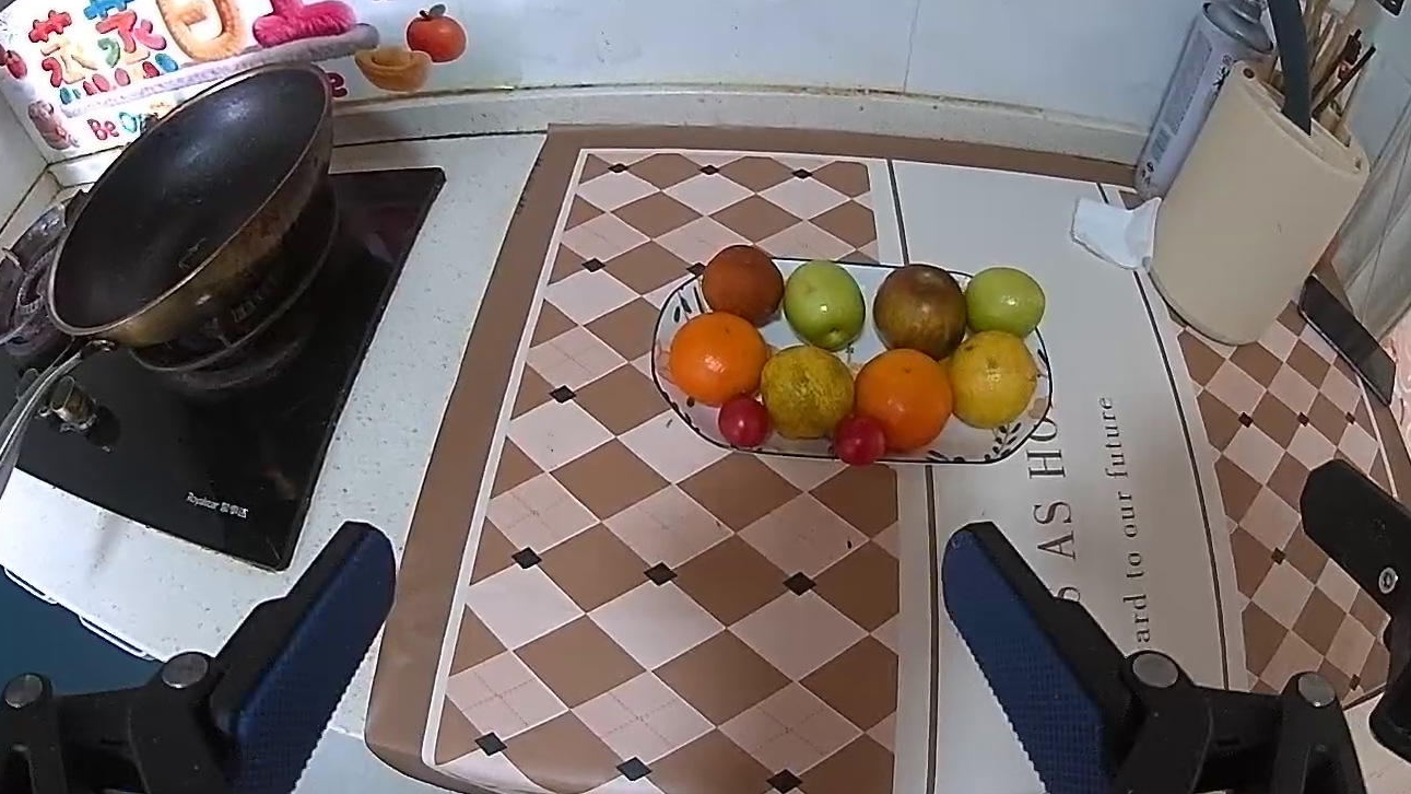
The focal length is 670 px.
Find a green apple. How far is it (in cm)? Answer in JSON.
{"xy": [821, 301], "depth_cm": 42.6}
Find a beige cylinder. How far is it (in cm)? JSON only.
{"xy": [1209, 266], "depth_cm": 41.0}
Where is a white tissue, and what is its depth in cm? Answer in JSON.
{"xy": [1112, 232], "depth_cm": 50.5}
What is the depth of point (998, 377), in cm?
37.2
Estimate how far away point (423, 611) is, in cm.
37.4
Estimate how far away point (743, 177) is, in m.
0.584
